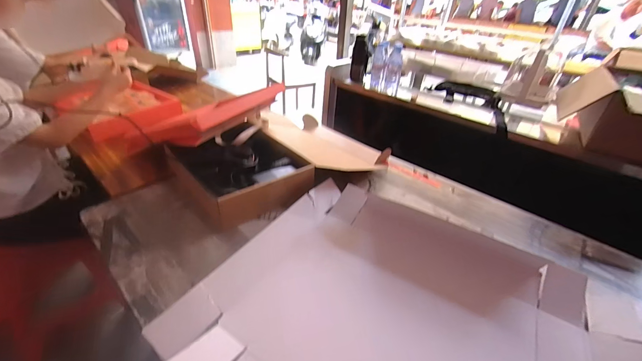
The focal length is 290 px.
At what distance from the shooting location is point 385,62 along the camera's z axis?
1335 mm

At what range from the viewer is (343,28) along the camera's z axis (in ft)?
8.418

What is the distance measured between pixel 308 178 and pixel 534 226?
0.549 meters

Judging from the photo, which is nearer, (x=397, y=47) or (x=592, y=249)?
(x=592, y=249)

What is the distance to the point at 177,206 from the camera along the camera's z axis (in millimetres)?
705

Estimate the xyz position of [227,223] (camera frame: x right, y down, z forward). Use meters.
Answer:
(-0.203, 0.092, 0.634)

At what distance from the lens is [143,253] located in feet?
1.916

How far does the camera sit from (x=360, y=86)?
4.822ft

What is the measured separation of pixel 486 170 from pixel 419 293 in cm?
130.4

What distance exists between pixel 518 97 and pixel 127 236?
1423mm

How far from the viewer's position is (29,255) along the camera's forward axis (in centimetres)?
112.7

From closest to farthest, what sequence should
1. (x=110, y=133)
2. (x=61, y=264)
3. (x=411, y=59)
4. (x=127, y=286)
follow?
(x=127, y=286)
(x=110, y=133)
(x=61, y=264)
(x=411, y=59)

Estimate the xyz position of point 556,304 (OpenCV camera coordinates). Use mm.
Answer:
(406, 214, 503)

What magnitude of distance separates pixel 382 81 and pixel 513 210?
2.931 ft

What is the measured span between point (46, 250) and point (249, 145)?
0.996 meters

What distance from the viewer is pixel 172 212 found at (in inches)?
27.07

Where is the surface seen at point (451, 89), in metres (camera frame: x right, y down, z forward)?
(0.637, -0.446, 1.426)

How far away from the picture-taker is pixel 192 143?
28.81 inches

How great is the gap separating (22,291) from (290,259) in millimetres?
1264

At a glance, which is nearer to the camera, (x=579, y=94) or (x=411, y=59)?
(x=579, y=94)

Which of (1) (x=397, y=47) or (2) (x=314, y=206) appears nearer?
(2) (x=314, y=206)

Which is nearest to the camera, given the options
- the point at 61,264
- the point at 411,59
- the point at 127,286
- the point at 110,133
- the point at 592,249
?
the point at 127,286

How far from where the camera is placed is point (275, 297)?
0.538m
